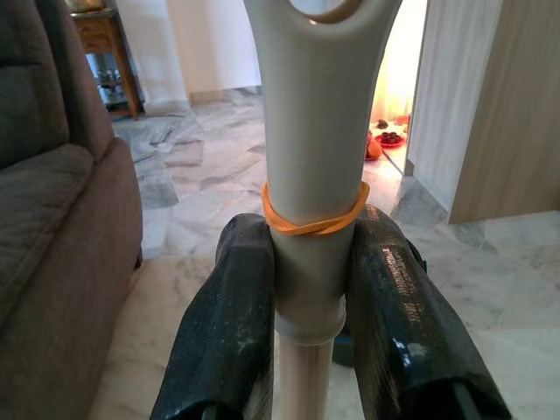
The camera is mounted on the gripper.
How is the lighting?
The room is softly lit, with a bright, warm glow from the opening on the right.
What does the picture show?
A gripper with black fingers is holding a pale grey pole with an orange band around it, in a room with a marble-look floor.
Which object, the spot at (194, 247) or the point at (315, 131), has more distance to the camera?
the spot at (194, 247)
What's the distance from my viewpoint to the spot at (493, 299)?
103 centimetres
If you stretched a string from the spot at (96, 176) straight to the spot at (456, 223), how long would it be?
121 centimetres
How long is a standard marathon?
About 42.2 kilometres
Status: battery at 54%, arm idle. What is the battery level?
54%
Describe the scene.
Two black gripper fingers hold a pale grey plastic pole with a hole near its top and an orange band wrapped around it. Behind it is a room with a marble-look floor and a brown sofa on the left. A wooden table stands in the far left corner, and a brightly lit opening is on the right.
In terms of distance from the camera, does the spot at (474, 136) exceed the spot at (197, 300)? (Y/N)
Y
